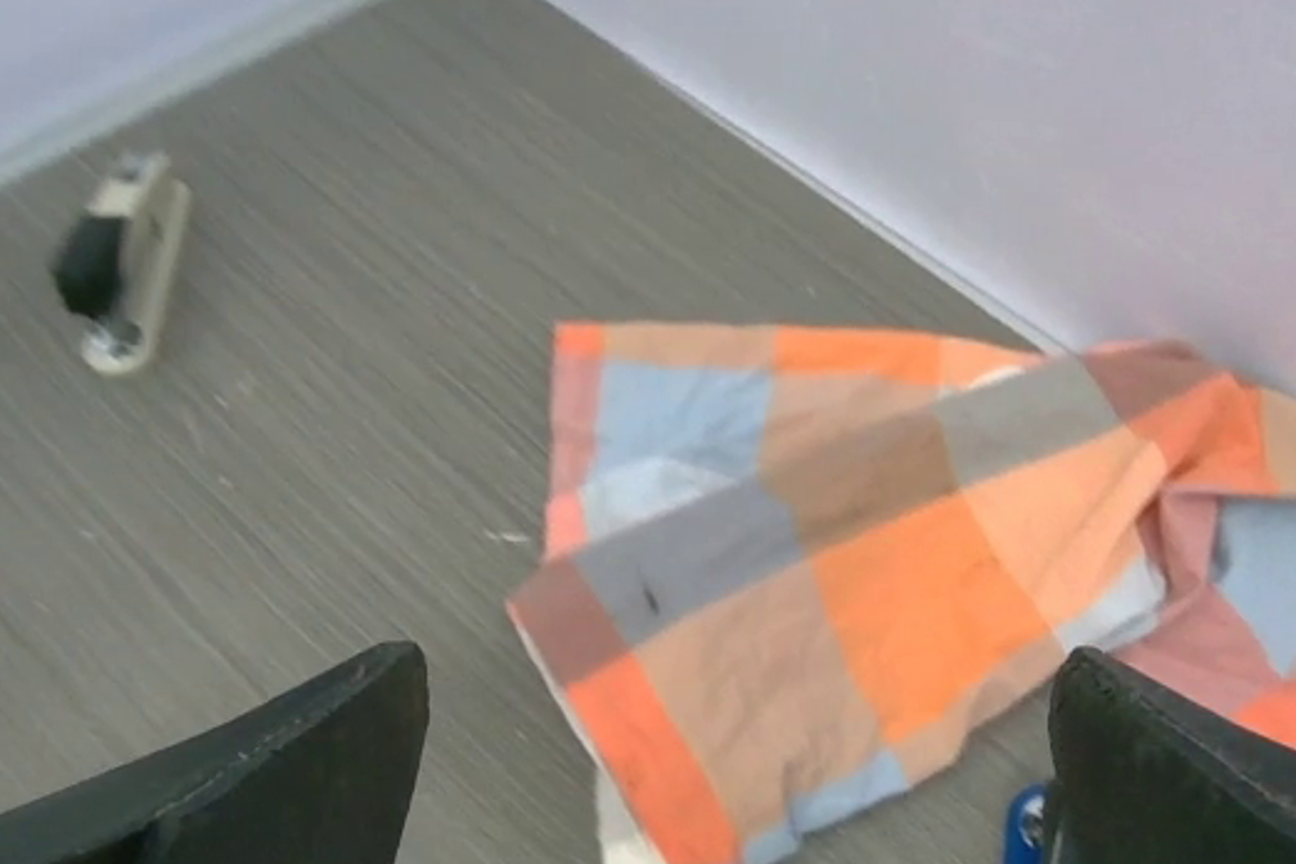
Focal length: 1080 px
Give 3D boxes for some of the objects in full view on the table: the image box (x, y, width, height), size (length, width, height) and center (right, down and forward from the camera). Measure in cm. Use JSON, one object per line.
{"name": "white and black stapler", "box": [52, 151, 139, 226], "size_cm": [12.9, 3.9, 6.4], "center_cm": [-30.1, -10.2, 66.7]}

